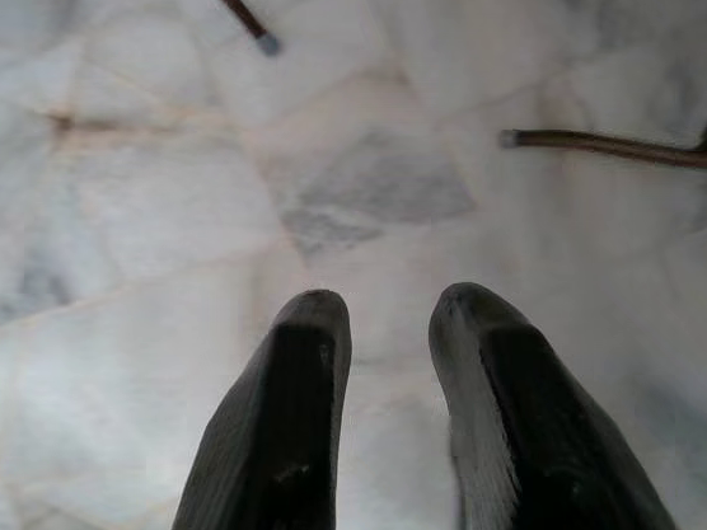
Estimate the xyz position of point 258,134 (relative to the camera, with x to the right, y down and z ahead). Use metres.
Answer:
(-0.143, -0.198, 0.781)

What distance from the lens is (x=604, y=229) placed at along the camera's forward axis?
79.5 cm

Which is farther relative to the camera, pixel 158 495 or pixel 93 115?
pixel 93 115

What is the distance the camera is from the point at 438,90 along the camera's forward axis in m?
0.81

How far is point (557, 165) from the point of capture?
801 mm

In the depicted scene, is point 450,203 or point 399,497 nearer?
point 399,497

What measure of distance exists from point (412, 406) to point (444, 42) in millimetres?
571

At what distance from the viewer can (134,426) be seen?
26.04 inches

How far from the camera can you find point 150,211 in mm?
755

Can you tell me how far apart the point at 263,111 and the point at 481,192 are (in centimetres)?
35.4

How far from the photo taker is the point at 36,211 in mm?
766

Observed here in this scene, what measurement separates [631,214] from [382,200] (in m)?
0.39

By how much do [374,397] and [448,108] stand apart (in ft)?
1.50

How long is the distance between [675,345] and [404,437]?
45.7 centimetres

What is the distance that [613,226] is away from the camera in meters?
0.80

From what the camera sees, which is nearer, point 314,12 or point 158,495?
point 158,495

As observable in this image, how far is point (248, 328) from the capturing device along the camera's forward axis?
686 mm

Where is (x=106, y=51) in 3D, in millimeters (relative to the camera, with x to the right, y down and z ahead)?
(-391, -338, 815)

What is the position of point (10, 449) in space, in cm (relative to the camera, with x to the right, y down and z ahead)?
(-44.6, 24.0, 66.3)

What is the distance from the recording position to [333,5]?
84.1 cm

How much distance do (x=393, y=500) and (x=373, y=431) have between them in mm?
86
